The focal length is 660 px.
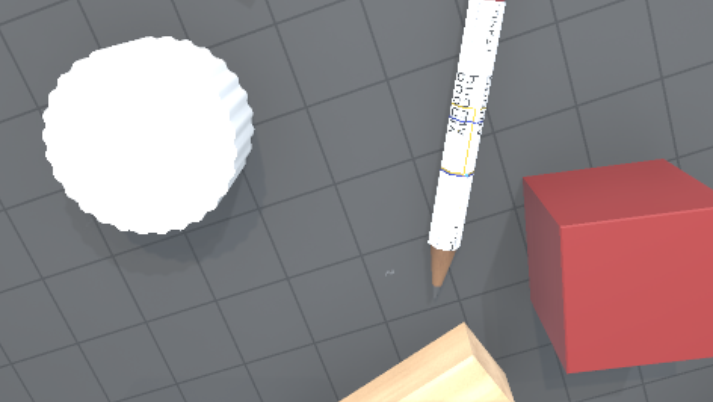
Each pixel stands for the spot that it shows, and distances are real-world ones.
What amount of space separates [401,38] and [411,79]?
13mm

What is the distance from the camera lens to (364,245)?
0.231 metres

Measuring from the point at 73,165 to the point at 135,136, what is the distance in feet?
0.069

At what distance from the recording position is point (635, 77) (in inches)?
8.27

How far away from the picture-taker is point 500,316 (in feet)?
0.785

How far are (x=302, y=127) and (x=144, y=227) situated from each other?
0.195ft

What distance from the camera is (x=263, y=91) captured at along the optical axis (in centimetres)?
21.4

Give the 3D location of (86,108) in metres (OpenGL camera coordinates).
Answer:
(-0.077, 0.027, -0.188)

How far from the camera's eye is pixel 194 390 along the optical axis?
25.2 cm

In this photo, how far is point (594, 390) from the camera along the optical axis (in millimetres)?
249

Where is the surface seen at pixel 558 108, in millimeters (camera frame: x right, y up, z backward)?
(66, 30, -214)

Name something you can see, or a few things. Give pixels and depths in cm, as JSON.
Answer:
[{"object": "cap", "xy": [148, 133], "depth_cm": 19.0}, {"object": "pencil", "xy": [467, 112], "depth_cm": 20.5}, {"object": "block", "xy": [630, 265], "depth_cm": 18.0}]

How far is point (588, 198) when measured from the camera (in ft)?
0.636

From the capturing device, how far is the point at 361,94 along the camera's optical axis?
21.4 centimetres
